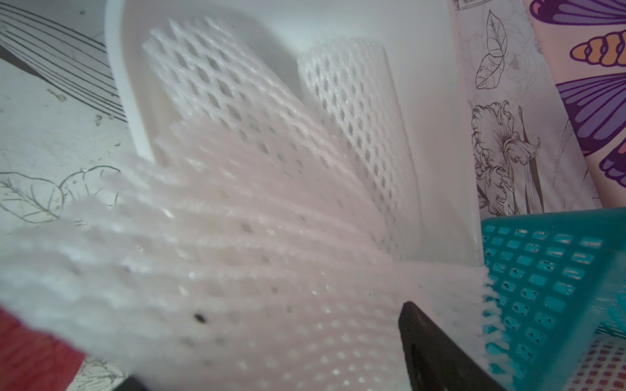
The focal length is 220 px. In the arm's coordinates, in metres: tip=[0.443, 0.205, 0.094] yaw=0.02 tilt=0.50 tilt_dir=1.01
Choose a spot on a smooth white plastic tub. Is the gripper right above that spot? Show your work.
Smooth white plastic tub: pixel (420, 65)
Where the gripper would land: (279, 255)
Gap right in the picture ≈ 0.079 m
Gap up in the picture ≈ 0.121 m
Picture right, in the arm's axes = (cos(yaw), sin(yaw)) = (cos(0.02), sin(0.02)) = (1.000, 0.020)
Picture up, in the arm's axes = (-sin(yaw), cos(yaw)) = (-0.020, 1.000)
Move = gap right · picture right + gap up · picture up = 0.079 · (1.000, 0.020) + 0.121 · (-0.020, 1.000) = (0.077, 0.123) m
Target = tip + move = (0.443, 0.205) + (0.077, 0.123) = (0.520, 0.328) m
Distance to move = √(0.077² + 0.123²) = 0.145 m
Lined up (within 0.02 m)? 0.145 ≥ 0.02, so no
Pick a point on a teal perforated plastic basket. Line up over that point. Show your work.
Teal perforated plastic basket: pixel (555, 257)
Where the gripper would land: (279, 255)
Gap right in the picture ≈ 0.165 m
Gap up in the picture ≈ 0.010 m
Picture right, in the arm's axes = (cos(yaw), sin(yaw)) = (cos(0.02), sin(0.02)) = (1.000, 0.020)
Picture up, in the arm's axes = (-sin(yaw), cos(yaw)) = (-0.020, 1.000)
Move = gap right · picture right + gap up · picture up = 0.165 · (1.000, 0.020) + 0.010 · (-0.020, 1.000) = (0.165, 0.013) m
Target = tip + move = (0.443, 0.205) + (0.165, 0.013) = (0.608, 0.218) m
Distance to move = √(0.165² + 0.013²) = 0.166 m
Already lined up (within 0.02 m)? 0.166 ≥ 0.02, so no
